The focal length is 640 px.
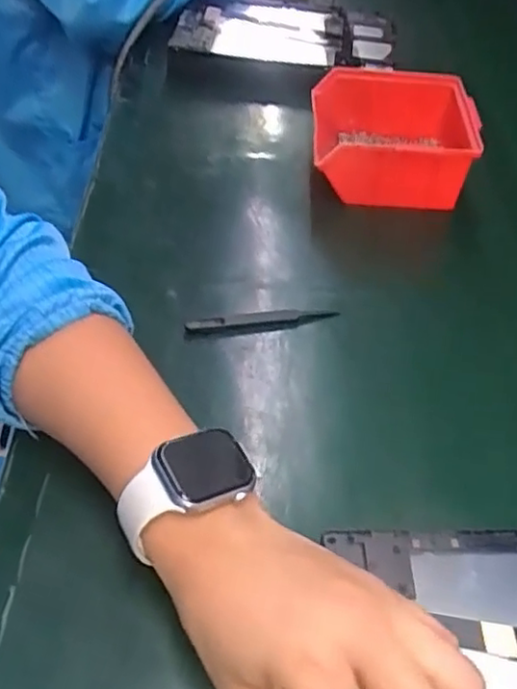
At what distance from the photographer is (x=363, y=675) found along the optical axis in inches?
9.69

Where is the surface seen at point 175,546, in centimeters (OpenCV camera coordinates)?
(-3.7, 9.1, 29.4)

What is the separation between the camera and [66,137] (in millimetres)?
837

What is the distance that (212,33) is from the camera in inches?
25.62

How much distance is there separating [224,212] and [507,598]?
0.35 metres

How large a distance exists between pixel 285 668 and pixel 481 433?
31.7 cm

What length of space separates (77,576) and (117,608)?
0.03 meters

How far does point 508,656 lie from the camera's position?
30.9 cm

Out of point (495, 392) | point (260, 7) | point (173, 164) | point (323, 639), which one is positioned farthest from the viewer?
point (260, 7)

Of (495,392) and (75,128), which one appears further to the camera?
(75,128)

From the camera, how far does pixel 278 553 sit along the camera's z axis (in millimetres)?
289

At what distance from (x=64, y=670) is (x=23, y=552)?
65 mm

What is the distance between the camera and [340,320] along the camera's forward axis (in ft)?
1.56

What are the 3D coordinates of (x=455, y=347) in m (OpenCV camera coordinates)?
(0.160, 0.003, 0.522)

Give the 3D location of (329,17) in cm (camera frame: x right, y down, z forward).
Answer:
(8.1, -37.1, 71.7)

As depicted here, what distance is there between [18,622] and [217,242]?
30.1cm

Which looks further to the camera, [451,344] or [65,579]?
[451,344]

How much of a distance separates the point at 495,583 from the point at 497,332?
0.24m

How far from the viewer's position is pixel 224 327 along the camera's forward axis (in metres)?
0.45

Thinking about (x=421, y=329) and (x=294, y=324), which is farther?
(x=421, y=329)

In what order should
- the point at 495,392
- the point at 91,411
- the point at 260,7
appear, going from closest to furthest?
1. the point at 91,411
2. the point at 495,392
3. the point at 260,7

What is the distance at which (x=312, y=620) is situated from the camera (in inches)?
9.89

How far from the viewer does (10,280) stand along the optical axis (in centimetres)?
34.8
